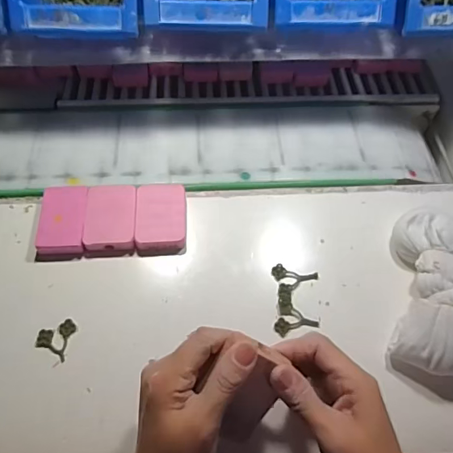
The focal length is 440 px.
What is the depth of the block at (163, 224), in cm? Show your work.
Edges: (160, 184), (160, 255)
Physical span ≈ 7.3 cm
Apparent span = 255 − 184 = 71 px
Distance from the camera = focal length × physical span / apparent span = 440 × 7.3 / 71 = 45.2 cm
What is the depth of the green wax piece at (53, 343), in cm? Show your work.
Edges: (69, 318), (54, 355)
Physical span ≈ 3.6 cm
Apparent span = √((69 − 54)² + (355 − 318)²) = 40 px
Distance from the camera = focal length × physical span / apparent span = 440 × 3.6 / 40 = 39.6 cm
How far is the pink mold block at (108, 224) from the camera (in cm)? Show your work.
Edges: (108, 185), (108, 255)
Physical span ≈ 7.1 cm
Apparent span = 255 − 185 = 70 px
Distance from the camera = focal length × physical span / apparent span = 440 × 7.1 / 70 = 44.6 cm
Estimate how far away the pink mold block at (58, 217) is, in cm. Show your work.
Edges: (64, 186), (57, 258)
Physical span ≈ 7.4 cm
Apparent span = √((64 − 57)² + (258 − 186)²) = 72 px
Distance from the camera = focal length × physical span / apparent span = 440 × 7.4 / 72 = 45.2 cm
